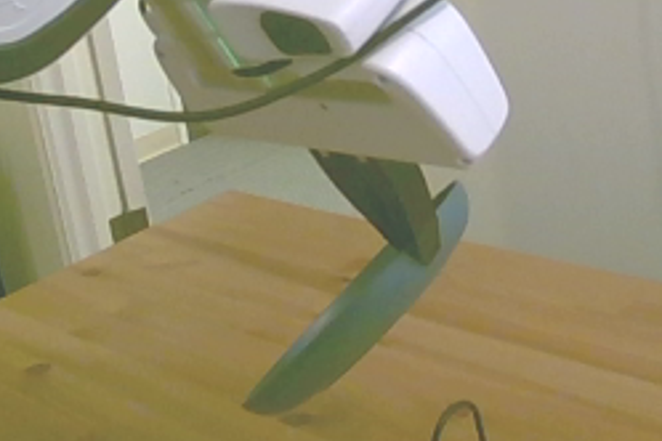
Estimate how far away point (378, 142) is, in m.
0.485
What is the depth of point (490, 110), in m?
0.455
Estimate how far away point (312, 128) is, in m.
0.513
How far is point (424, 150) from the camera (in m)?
0.467
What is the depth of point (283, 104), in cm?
51.4
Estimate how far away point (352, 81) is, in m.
0.466
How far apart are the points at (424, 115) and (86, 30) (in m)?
0.141
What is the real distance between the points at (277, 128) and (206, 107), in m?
0.054
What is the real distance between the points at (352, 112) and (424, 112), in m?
0.054
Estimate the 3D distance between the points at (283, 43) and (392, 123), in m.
0.065
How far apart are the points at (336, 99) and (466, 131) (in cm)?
6.9
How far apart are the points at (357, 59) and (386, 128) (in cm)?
5.4
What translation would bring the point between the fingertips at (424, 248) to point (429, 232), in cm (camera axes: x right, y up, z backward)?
0.2, 1.1, 1.4
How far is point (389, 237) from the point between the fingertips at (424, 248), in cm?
2.4
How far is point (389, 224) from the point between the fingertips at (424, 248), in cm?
3.5
